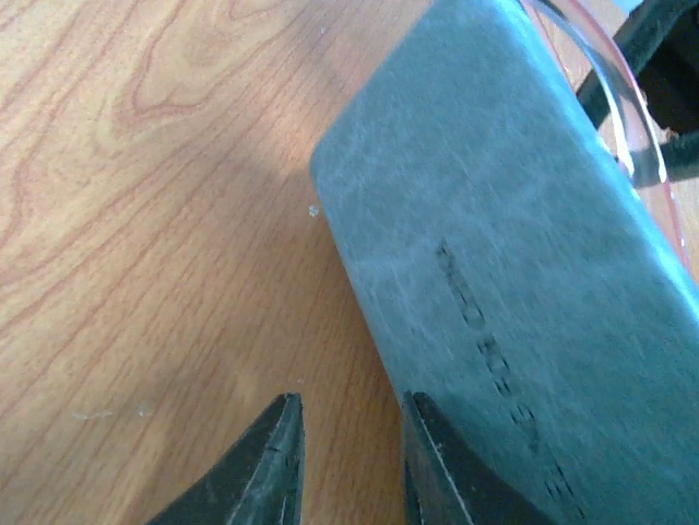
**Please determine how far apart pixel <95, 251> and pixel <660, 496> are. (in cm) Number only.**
12.6

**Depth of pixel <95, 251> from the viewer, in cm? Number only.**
10.7

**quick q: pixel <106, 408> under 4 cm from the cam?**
No

